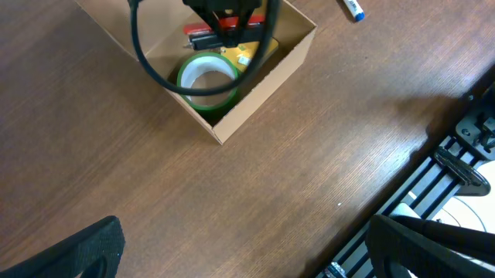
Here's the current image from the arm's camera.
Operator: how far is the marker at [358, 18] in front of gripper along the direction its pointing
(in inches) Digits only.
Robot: 15.7
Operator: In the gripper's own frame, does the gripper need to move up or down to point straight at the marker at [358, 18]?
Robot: up
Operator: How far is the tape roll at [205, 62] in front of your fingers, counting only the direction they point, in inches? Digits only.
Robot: 12.9
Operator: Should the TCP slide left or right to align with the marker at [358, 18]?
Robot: right
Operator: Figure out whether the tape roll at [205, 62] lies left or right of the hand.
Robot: left
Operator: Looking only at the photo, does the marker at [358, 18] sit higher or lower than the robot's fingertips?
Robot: higher
